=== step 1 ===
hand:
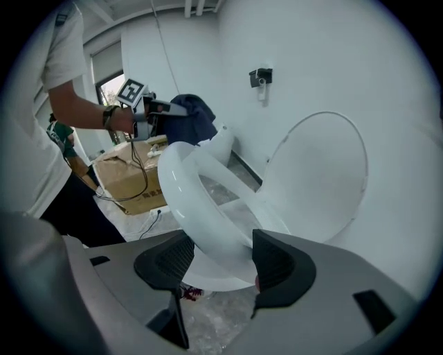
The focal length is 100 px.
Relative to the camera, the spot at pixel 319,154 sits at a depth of 9.2 in.
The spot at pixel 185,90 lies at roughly 48.7 in from the camera.
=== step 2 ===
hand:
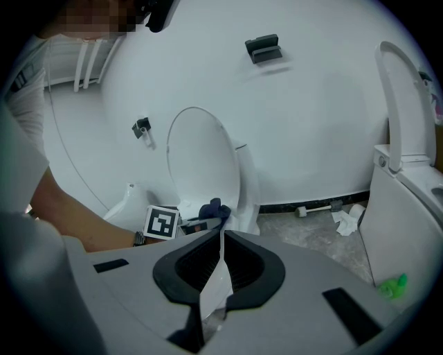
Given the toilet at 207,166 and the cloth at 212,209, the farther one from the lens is the toilet.
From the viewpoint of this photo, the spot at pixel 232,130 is 23.8 in away.
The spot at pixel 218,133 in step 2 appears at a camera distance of 13.6 in.
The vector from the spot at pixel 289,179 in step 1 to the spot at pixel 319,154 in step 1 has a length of 5.4 in.
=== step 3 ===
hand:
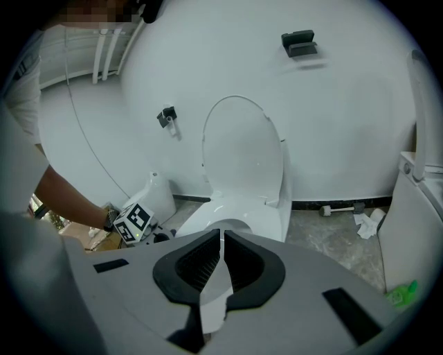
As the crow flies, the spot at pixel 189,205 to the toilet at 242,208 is 45.4 in.
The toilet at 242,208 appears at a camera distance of 15.3 in.
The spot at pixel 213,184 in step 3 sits 20.6 in from the camera.
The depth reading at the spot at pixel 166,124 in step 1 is 9.7 in.
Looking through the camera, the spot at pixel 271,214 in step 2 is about 30.5 in away.
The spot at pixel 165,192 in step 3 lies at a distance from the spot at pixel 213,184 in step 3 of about 35.9 in.
